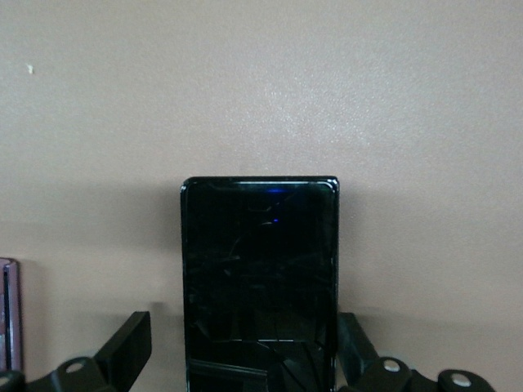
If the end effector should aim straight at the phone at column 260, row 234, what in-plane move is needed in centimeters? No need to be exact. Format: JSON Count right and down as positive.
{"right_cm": 1, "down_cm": -5}
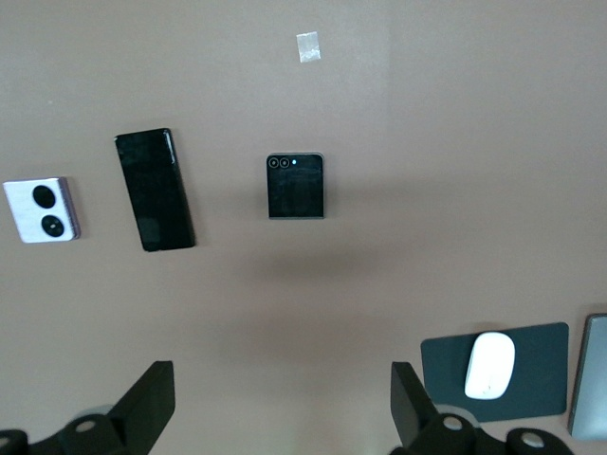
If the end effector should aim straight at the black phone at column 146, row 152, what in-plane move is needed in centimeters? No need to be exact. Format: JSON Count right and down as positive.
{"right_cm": -19, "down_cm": -14}
